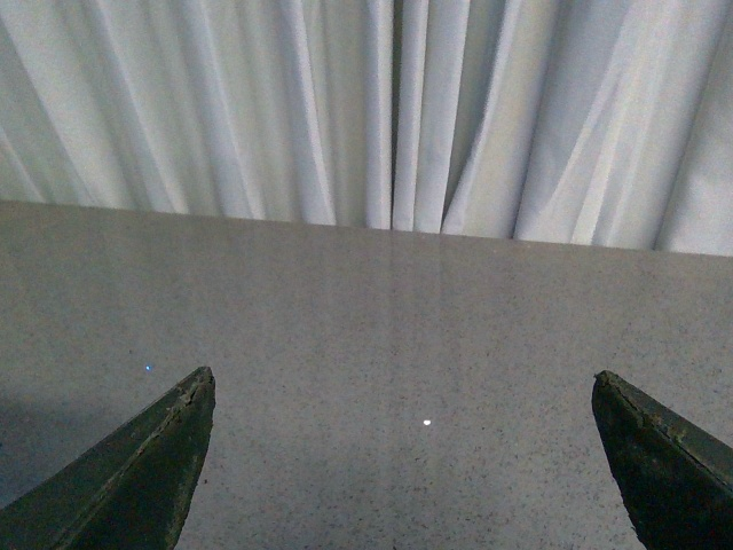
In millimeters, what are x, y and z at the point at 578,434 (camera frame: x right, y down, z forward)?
(169, 123, 362)

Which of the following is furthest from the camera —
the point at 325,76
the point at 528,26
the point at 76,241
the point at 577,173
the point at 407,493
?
the point at 76,241

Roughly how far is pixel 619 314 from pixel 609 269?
100mm

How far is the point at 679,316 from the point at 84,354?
0.627 metres

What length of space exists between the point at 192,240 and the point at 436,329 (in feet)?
1.317

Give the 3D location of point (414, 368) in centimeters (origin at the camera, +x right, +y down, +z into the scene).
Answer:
(4.5, 8.3, 43.1)

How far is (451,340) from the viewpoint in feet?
1.525

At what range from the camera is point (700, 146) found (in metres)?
0.522

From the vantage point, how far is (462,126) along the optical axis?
22.58 inches

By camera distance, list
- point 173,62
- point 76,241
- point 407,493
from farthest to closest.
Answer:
point 76,241 → point 173,62 → point 407,493

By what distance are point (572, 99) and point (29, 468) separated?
0.621 metres

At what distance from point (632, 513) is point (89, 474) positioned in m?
0.095

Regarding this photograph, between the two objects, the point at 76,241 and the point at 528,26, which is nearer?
the point at 528,26

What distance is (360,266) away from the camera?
59.8cm

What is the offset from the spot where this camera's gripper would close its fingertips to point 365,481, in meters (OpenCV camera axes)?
(-0.009, 0.124, 0.230)

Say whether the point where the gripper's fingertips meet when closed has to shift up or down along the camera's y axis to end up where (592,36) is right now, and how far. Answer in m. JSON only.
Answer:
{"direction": "up", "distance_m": 0.274}

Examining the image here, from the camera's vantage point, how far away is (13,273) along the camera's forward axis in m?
0.601

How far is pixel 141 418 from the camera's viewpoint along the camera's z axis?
0.079 m

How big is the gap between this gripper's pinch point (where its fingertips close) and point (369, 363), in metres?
0.344

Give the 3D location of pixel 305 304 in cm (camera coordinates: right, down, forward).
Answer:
(-7.1, 2.7, 52.8)

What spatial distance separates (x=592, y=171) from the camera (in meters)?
0.549

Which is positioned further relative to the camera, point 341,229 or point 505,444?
point 341,229

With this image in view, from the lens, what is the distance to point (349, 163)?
662mm

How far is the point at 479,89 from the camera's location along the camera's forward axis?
1.776 ft

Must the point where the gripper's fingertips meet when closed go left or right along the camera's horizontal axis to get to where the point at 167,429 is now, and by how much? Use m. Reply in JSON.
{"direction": "left", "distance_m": 0.042}

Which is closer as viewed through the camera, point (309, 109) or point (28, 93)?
point (309, 109)

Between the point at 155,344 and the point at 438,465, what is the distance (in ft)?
1.022
